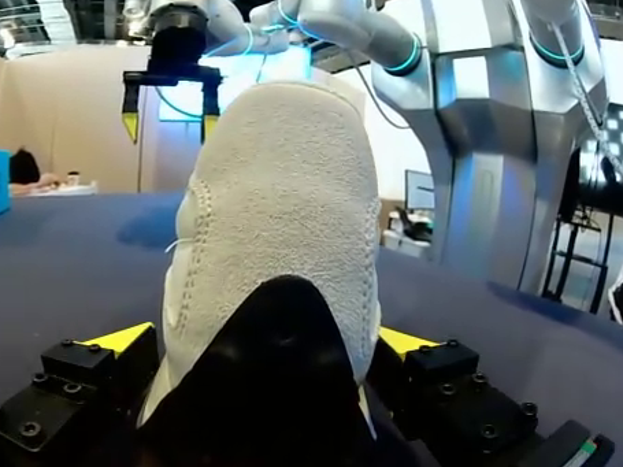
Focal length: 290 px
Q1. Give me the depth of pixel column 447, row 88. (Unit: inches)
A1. About 19.6 inches.

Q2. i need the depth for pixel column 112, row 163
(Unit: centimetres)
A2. About 172.2 centimetres.

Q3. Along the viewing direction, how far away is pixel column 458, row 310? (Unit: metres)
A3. About 0.236 metres.

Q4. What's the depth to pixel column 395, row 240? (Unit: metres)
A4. About 2.249 metres.

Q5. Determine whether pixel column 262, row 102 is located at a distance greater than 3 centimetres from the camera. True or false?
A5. True.

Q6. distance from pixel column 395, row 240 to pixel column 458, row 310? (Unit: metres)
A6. About 2.083 metres.

